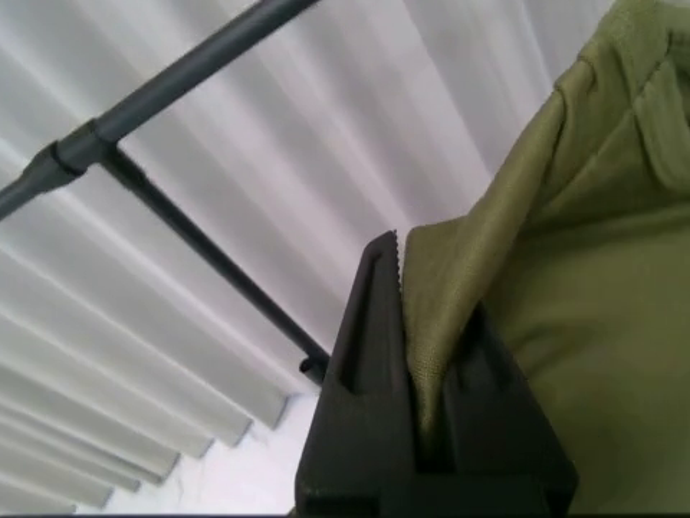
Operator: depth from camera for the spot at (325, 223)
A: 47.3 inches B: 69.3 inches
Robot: A
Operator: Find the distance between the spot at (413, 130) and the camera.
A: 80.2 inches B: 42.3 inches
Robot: B
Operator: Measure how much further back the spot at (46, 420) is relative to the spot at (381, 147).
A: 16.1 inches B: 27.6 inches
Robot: A
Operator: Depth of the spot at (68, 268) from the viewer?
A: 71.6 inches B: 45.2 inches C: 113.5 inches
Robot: B
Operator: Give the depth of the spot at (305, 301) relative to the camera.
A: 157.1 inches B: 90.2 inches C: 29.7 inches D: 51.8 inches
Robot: D
